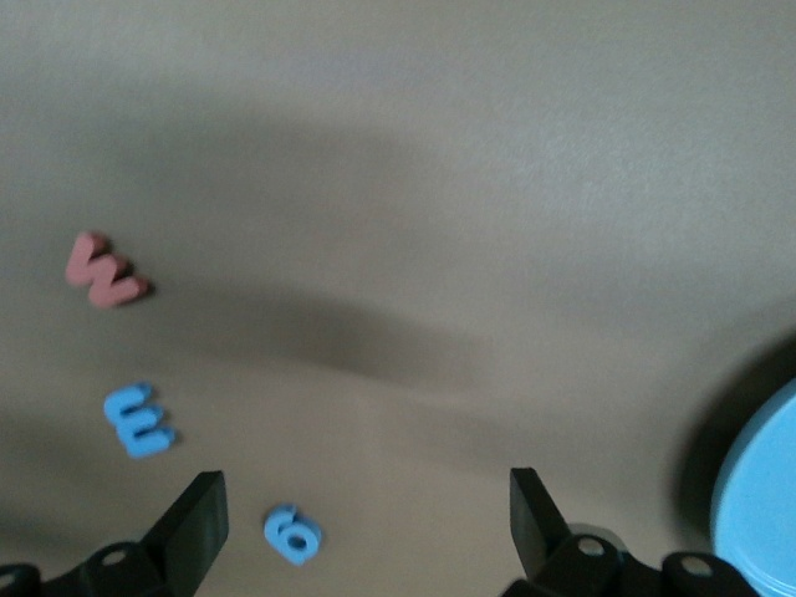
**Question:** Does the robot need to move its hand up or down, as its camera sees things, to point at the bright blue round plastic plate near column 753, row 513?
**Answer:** Down.

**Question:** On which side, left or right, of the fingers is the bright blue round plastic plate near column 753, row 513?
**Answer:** Right.

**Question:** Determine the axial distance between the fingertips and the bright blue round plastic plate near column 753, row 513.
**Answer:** 0.086 metres.

